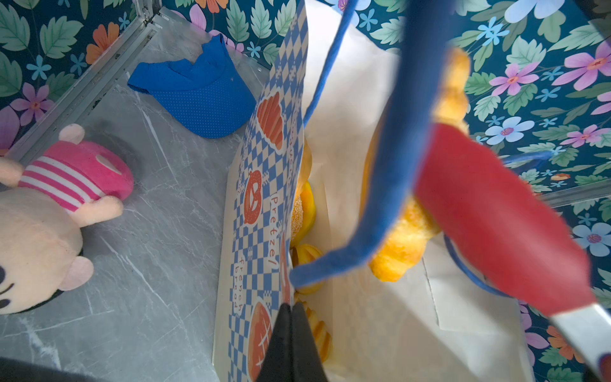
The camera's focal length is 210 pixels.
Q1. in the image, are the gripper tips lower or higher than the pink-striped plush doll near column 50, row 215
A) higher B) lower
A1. B) lower

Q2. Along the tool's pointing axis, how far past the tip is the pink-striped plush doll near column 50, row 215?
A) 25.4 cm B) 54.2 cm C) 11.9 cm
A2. C) 11.9 cm

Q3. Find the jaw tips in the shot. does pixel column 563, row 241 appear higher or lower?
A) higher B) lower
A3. A) higher

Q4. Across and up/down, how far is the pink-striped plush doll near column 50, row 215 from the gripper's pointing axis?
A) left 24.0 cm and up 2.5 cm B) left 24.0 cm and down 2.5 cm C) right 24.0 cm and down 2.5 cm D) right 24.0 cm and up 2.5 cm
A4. B) left 24.0 cm and down 2.5 cm

